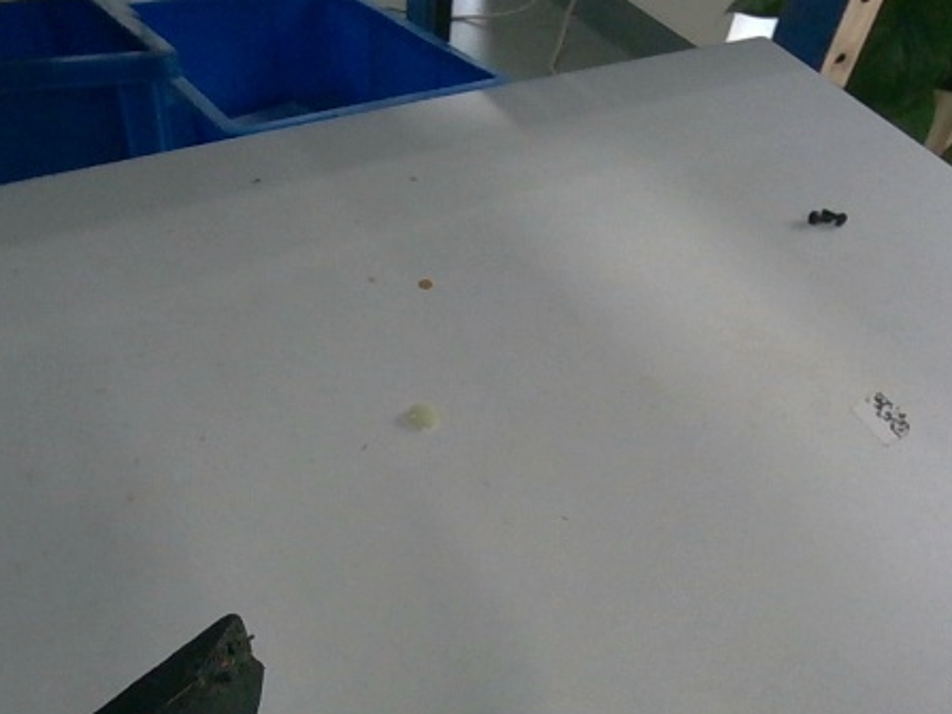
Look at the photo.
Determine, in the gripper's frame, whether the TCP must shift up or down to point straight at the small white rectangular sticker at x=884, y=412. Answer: Down.
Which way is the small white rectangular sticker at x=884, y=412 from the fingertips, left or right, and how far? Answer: Right by 14.0 cm.
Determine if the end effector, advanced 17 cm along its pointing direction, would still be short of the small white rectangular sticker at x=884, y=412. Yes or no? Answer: Yes.
